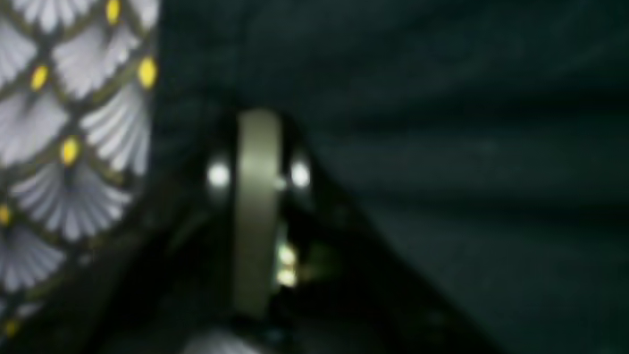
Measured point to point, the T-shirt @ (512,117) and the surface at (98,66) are 10.1 cm apart.
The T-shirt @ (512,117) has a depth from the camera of 11.7 cm.
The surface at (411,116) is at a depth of 11.7 cm.
